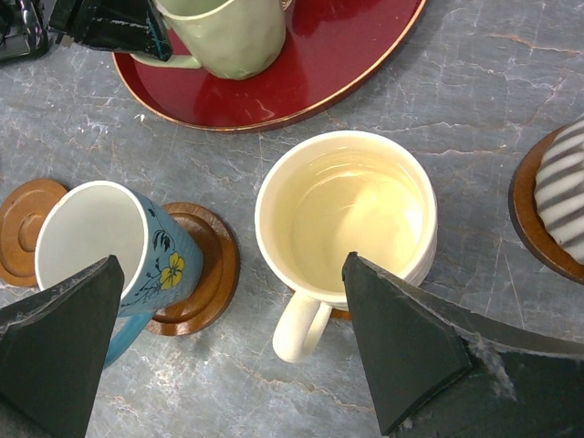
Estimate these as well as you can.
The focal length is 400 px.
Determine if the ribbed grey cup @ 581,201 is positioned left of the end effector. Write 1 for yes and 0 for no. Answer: 0
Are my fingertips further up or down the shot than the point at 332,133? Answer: down
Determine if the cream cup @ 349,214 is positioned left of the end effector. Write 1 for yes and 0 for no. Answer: 0
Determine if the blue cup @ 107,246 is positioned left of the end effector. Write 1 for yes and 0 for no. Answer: 1
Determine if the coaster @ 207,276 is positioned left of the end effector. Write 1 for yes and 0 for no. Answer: 1
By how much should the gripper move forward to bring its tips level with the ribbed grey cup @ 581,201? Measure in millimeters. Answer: 44 millimeters
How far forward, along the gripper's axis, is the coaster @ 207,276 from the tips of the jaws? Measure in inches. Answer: 3.2 inches
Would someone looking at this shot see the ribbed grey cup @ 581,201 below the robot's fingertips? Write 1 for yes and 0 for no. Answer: 0
